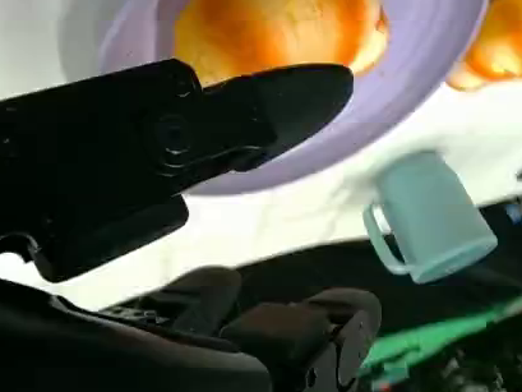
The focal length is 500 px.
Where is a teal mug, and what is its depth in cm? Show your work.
Location: (442, 233)
Edge pixels: (375, 250), (466, 192)
Apparent size = sqrt((466 - 375)**2 + (250 - 192)**2) = 108 px
Physical size ~ 9.3 cm
Depth = focal length * physical size / apparent size = 500 * 9.3 / 108 = 43.1 cm
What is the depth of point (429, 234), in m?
0.409
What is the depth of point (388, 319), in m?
0.884
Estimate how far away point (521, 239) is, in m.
1.050
